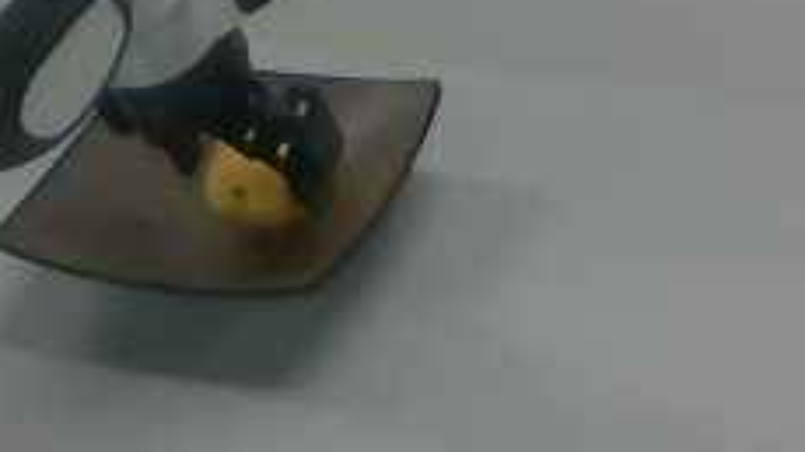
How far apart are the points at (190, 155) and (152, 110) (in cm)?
14.3
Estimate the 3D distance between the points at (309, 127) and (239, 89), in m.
0.043
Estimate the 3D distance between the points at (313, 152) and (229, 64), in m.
0.072
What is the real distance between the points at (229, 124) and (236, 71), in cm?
4.8
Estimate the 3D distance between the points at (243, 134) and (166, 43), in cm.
12.6
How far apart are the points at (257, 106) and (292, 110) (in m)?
0.020
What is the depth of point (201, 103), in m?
1.079
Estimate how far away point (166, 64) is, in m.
1.034
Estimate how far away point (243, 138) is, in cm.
112.8
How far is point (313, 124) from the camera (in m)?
1.105
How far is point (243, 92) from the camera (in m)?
1.097
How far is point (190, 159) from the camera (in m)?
1.221
